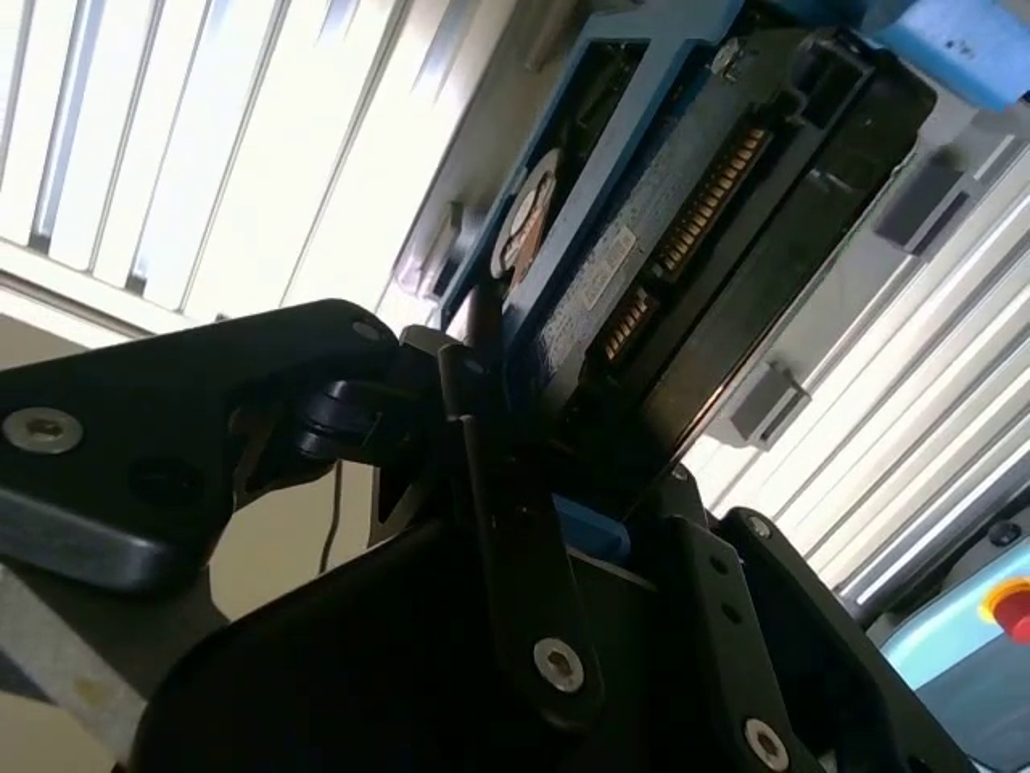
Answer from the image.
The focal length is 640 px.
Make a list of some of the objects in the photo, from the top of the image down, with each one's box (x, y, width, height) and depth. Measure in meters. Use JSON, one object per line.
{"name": "blue plastic frame", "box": [441, 0, 303, 349], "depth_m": 0.127}
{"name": "blue plastic frame", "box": [882, 536, 148, 153], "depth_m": 0.367}
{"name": "red emergency stop button", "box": [982, 578, 48, 66], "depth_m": 0.348}

